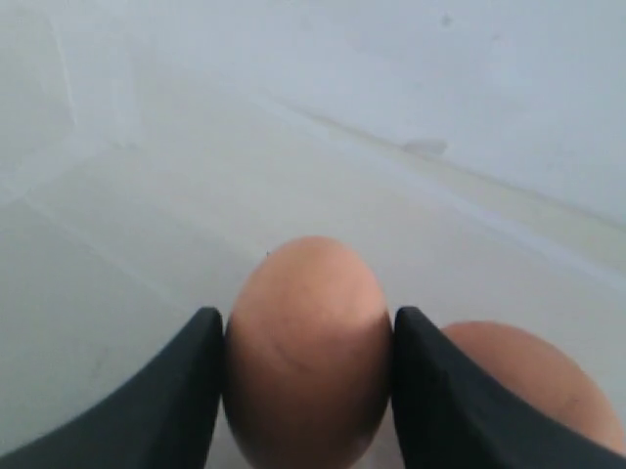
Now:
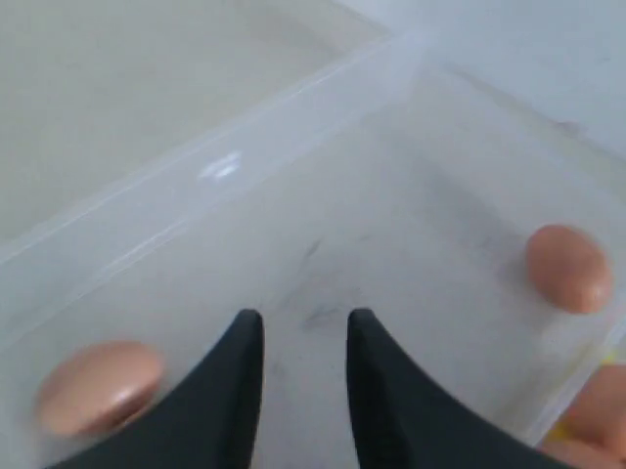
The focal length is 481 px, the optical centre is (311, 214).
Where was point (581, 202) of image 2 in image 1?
[451, 254]
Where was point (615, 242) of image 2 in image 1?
[526, 316]
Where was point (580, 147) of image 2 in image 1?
[425, 168]
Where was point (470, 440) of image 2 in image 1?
on the gripper
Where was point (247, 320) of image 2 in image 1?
on the gripper
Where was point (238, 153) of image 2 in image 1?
out of view
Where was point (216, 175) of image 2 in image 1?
out of view
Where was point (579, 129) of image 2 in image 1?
[417, 144]
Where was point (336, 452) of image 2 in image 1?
out of view
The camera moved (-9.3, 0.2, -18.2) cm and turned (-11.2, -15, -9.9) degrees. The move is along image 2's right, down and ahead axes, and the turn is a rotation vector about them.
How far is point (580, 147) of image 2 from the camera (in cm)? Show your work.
Match in image 1: (425, 168)
Lens distortion: small
Without the rotation = (425, 168) rotated by (11.2, 15, 9.9) degrees = (594, 95)
Parallax in y = 95 − 147 = -52 px
Pixels from centre = 95 − 214 = -119 px
Depth = (focal length × move down − pixels from centre × move ahead) ÷ parallax = (481 × 0.2 − (-119) × (-18.2)) ÷ (-52) = (96.2 − 2165.8) ÷ (-52) = -2069.6 ÷ (-52) = 39.8 cm
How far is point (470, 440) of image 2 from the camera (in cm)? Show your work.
Match in image 1: it moves with the camera, so can't triangulate
Depth by eye ≈ 6.6 cm
